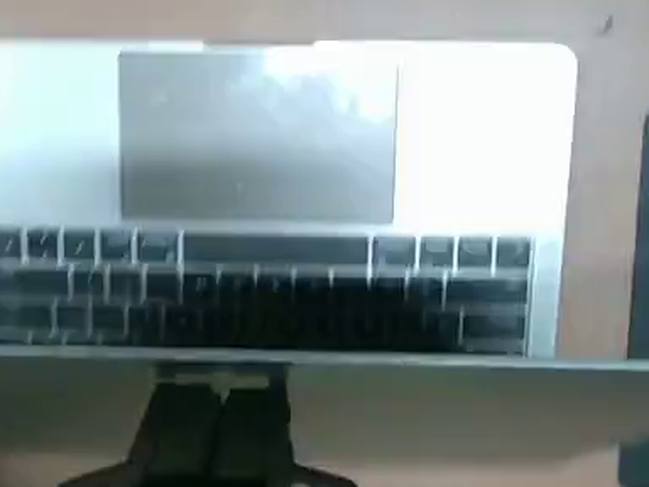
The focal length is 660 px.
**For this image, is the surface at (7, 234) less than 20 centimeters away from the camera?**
nope

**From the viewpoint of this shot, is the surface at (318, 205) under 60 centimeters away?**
yep

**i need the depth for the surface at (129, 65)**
The surface at (129, 65) appears at a camera distance of 30.9 centimeters.

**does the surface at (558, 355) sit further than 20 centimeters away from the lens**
yep

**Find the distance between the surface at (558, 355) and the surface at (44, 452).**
The segment joining the surface at (558, 355) and the surface at (44, 452) has a length of 27.7 centimeters.

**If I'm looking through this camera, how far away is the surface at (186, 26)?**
The distance between the lens and the surface at (186, 26) is 31.2 centimeters.

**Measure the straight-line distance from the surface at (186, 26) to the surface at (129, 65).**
Between the surface at (186, 26) and the surface at (129, 65), the distance is 3.4 centimeters.

